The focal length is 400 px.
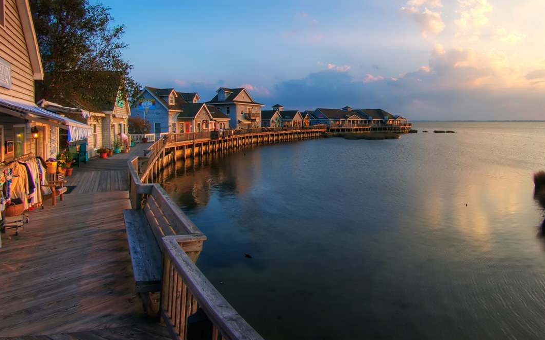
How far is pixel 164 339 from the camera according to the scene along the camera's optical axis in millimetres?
4595

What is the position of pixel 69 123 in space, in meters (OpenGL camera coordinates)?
(-4.61, 1.12, -10.15)

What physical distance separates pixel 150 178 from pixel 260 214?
332 inches

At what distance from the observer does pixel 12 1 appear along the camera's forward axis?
412 inches

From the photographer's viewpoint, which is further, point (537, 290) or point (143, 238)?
point (537, 290)

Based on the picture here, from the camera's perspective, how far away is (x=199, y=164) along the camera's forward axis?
3844 centimetres

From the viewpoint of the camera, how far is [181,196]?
23.1 meters

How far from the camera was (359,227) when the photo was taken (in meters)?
15.8

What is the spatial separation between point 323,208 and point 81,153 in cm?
1356

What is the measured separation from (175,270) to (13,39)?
8919 millimetres

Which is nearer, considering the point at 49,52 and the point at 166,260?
the point at 166,260

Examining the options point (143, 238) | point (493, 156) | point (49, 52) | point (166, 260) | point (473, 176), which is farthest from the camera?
point (493, 156)

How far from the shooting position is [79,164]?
74.2 ft

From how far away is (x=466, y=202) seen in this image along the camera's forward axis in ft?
64.9

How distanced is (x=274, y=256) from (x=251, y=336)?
33.5ft

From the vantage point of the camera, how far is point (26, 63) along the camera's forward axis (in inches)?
468

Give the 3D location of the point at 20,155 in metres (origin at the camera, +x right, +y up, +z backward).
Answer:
(-6.54, 0.44, -11.85)

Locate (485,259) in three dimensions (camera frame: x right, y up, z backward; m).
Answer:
(6.74, -2.82, -11.64)

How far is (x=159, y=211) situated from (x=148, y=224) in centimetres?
49

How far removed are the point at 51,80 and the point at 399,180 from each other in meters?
21.6

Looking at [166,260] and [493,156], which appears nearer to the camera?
[166,260]

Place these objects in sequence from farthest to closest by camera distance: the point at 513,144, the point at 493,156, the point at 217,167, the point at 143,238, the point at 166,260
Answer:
1. the point at 513,144
2. the point at 493,156
3. the point at 217,167
4. the point at 143,238
5. the point at 166,260

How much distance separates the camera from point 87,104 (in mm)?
25248
